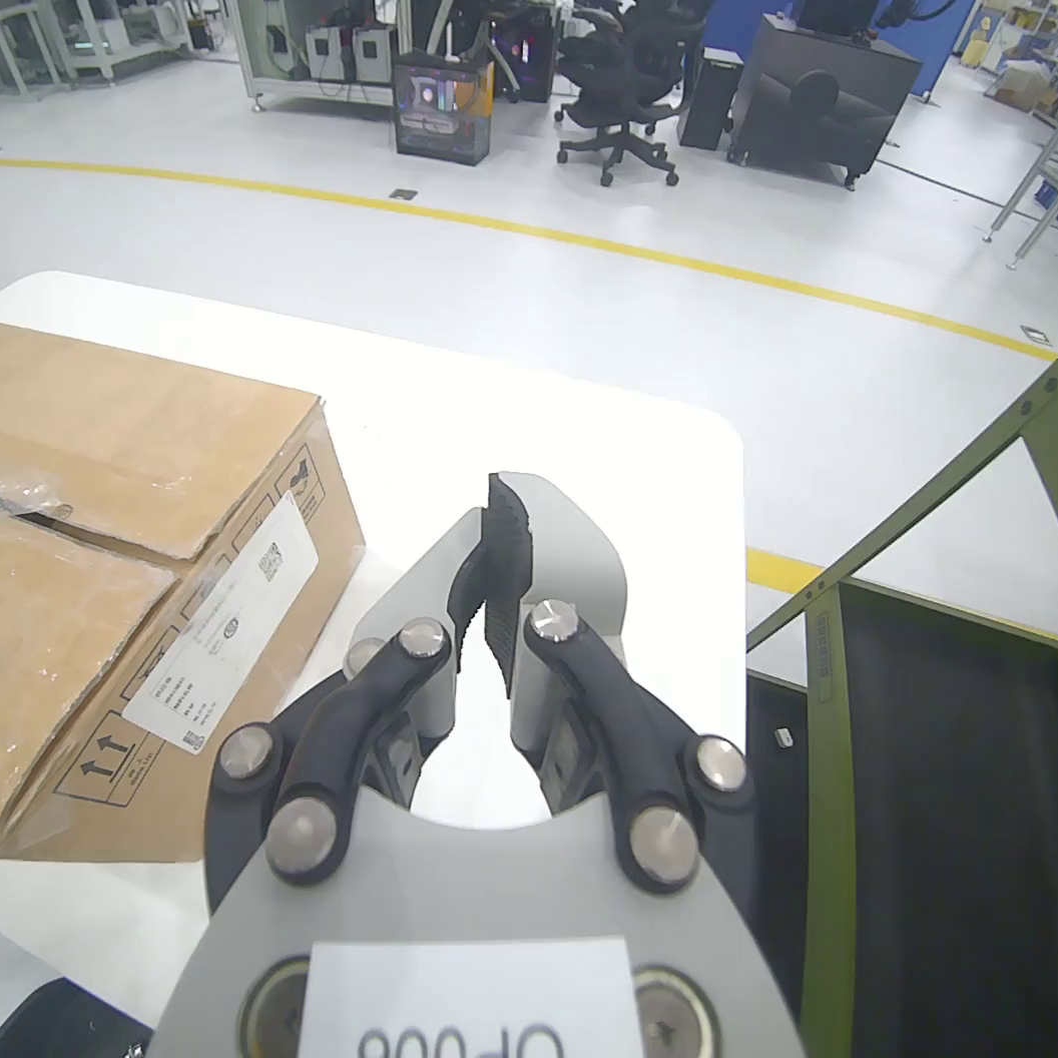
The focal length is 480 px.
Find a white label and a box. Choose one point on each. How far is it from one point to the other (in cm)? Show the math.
White label: at (179, 703), depth ≈ 22.3 cm
Box: at (113, 549), depth ≈ 21.1 cm
Gap across the image ≈ 7.7 cm
Depth gap = 22.3 - 21.1 = 1.2 cm
Straight-line distance = √(gap across the image² + depth gap²) = √(7.7² + 1.2²) = 7.8 cm
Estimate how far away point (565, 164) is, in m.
2.580
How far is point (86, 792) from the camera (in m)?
0.183
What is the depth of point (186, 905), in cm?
26.1
